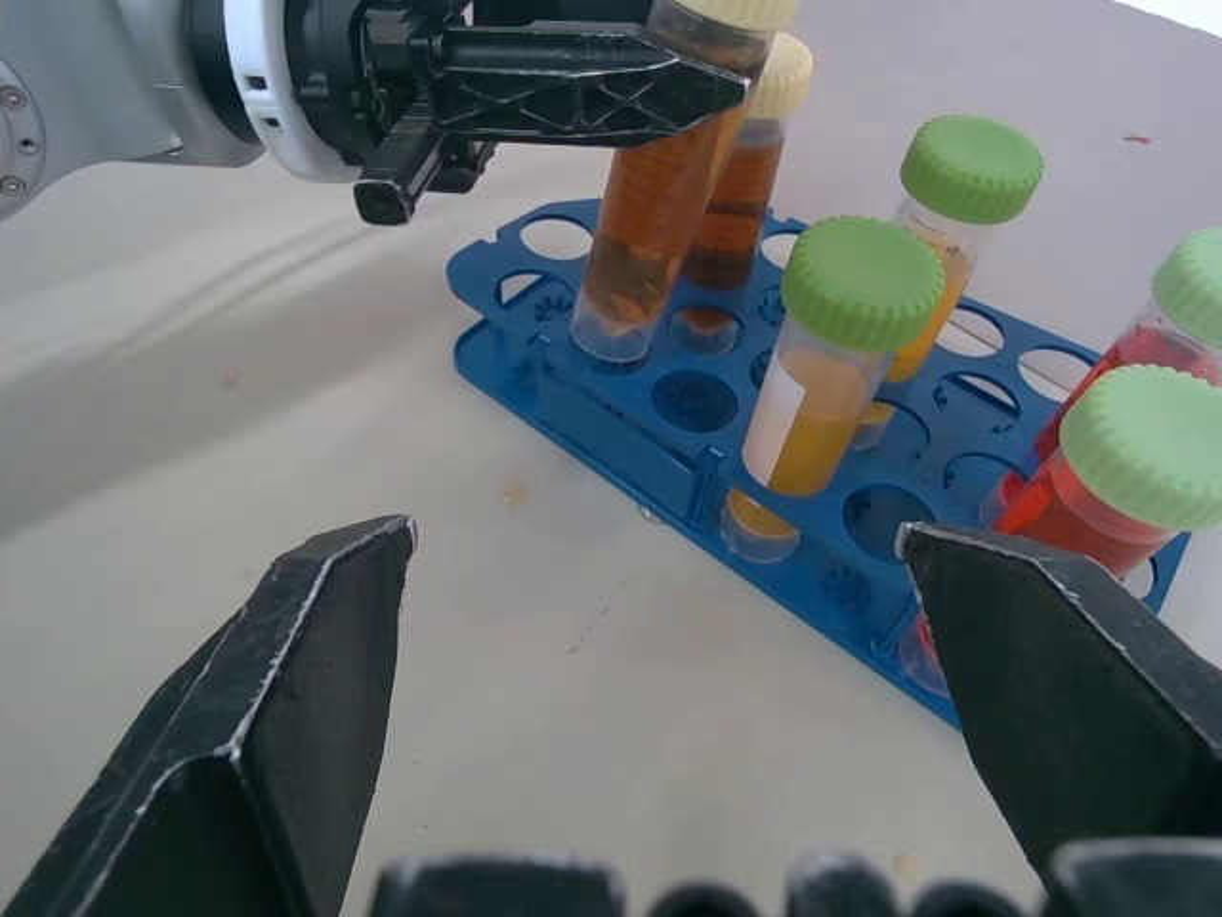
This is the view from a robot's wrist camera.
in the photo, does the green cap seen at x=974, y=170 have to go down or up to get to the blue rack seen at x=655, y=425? Down.
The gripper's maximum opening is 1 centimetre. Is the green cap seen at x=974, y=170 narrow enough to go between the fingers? Nope.
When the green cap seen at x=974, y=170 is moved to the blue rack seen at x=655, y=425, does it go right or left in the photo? Left.
